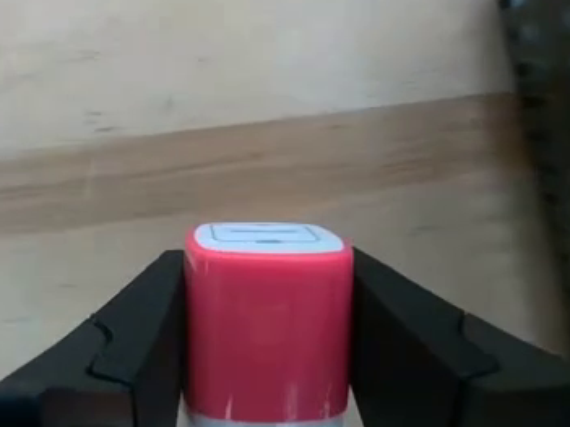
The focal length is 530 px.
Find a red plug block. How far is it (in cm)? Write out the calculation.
Location: (268, 325)
Edge pixels: (187, 353), (349, 353)
Apparent size = 349 − 187 = 162 px
True size ≈ 2.7 cm
Depth = focal length × true size ÷ apparent size = 530 × 2.7 ÷ 162 = 8.8 cm
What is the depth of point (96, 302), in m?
0.126
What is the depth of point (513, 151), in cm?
12.0
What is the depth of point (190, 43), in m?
0.118
